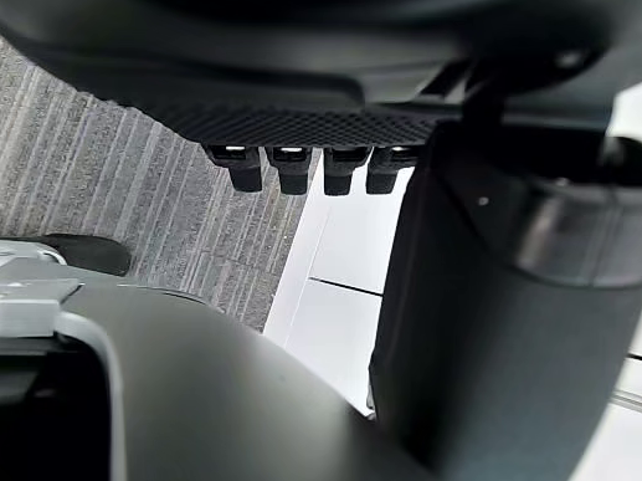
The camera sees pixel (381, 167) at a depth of 13.2 centimeters.
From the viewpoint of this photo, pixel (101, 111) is 51.7 centimeters away.
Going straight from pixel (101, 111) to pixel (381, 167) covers 52.8 centimeters.
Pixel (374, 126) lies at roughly 7.8 centimeters from the camera.
